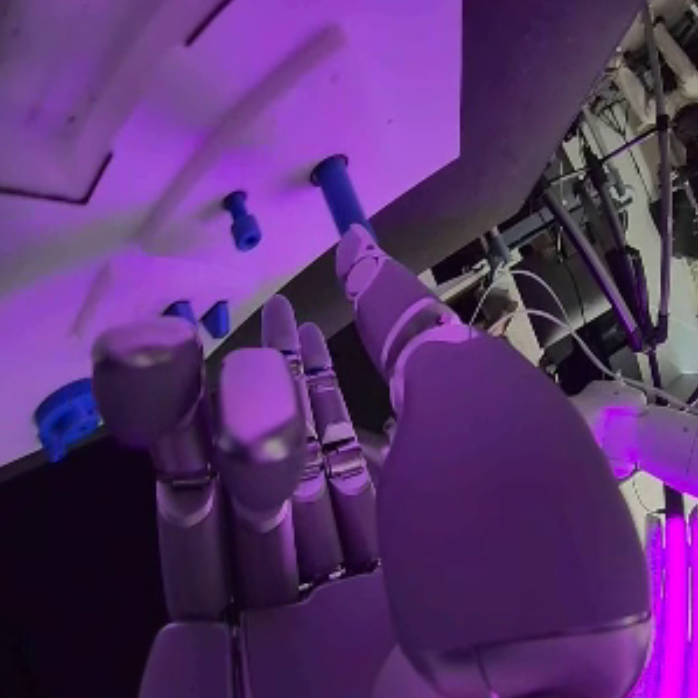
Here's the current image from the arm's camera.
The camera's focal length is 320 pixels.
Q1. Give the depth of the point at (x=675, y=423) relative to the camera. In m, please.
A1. 0.272

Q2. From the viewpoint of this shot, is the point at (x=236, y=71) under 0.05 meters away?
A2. no

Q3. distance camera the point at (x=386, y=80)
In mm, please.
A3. 126

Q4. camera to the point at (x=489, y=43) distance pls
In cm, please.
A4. 12.6

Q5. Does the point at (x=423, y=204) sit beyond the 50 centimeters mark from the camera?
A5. no

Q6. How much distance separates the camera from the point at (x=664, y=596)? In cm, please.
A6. 30.9

